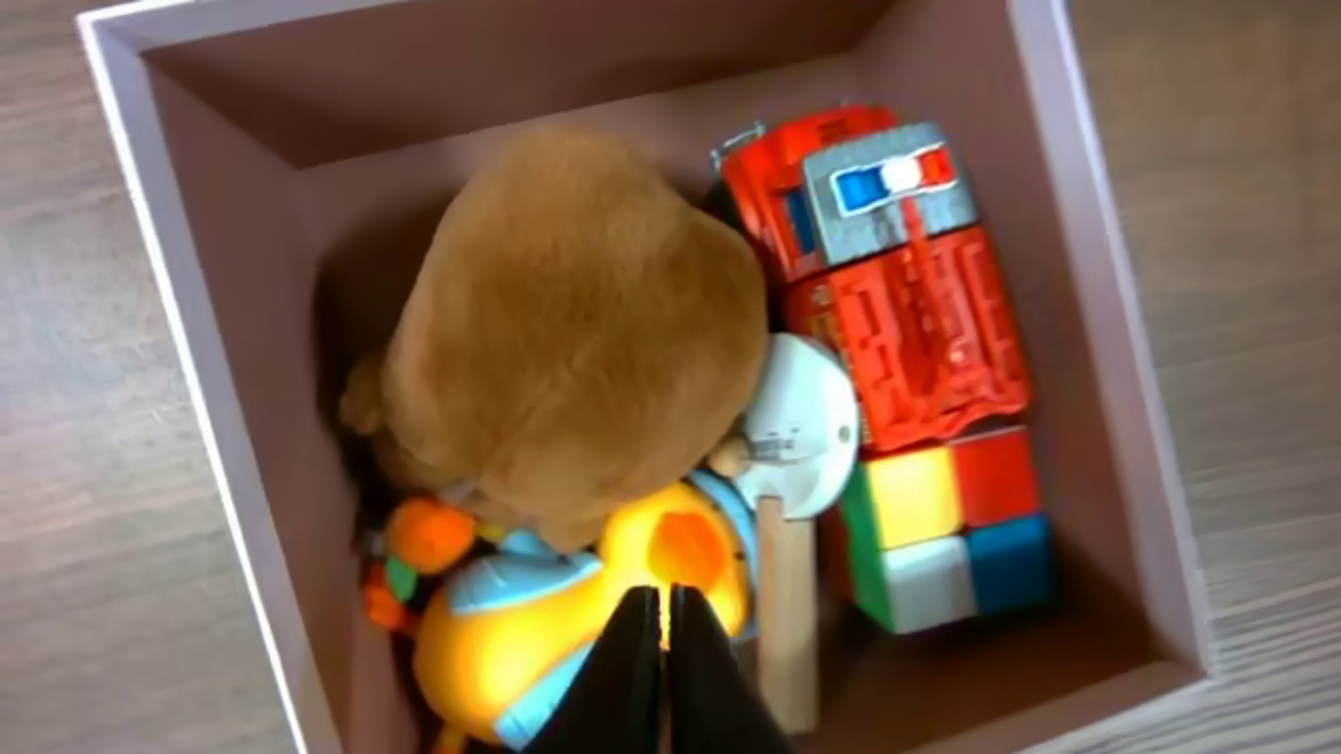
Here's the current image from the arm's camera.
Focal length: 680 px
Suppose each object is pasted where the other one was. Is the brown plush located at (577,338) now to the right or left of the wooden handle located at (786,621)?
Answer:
right
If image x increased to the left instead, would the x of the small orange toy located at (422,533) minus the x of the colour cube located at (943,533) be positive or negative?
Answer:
positive
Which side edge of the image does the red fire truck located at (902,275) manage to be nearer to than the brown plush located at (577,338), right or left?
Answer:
right
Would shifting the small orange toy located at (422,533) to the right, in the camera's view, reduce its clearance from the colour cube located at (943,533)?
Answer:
yes
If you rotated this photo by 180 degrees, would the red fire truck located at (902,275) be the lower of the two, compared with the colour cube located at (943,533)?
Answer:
yes
